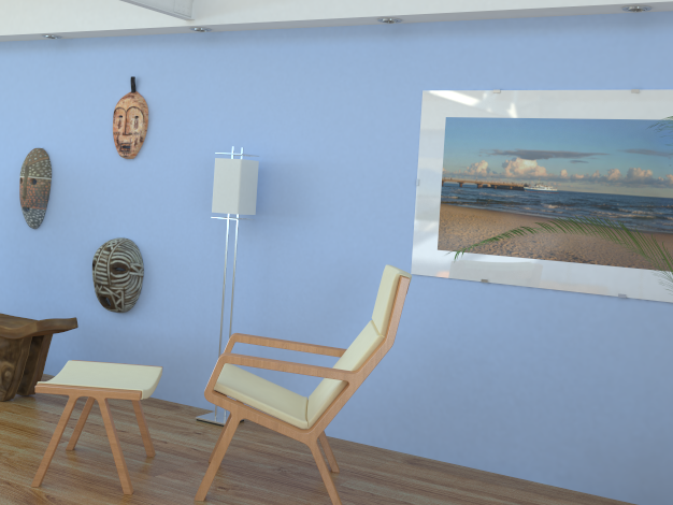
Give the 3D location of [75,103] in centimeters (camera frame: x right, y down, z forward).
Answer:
(-168, -96, 601)

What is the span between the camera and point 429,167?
4.86 m

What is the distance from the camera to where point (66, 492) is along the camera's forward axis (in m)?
3.90

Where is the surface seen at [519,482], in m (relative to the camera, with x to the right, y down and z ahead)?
(0.85, 1.07, 4.62)

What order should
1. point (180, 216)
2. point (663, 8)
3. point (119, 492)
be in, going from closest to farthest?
point (119, 492)
point (663, 8)
point (180, 216)

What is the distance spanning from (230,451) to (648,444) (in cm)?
192

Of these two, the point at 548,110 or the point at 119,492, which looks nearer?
the point at 119,492

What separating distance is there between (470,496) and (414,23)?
2326 mm

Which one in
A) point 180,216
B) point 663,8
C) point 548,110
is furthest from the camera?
point 180,216

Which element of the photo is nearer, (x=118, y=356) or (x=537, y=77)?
(x=537, y=77)

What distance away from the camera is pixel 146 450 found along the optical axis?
177 inches

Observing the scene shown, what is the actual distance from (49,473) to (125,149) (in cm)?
229

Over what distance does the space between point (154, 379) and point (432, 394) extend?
143cm

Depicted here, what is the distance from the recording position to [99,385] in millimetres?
4086

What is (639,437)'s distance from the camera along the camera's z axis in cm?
443

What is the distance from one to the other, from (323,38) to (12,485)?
2.76 m

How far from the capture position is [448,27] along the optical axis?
480cm

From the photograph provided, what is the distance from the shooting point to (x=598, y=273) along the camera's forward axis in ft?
14.7

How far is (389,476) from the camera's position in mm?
4533

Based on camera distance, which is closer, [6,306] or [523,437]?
[523,437]

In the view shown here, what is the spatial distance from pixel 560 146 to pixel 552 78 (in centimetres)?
33

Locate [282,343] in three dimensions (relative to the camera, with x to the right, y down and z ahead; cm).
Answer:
(-26, 42, 448)

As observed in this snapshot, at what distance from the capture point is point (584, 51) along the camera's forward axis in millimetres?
4491
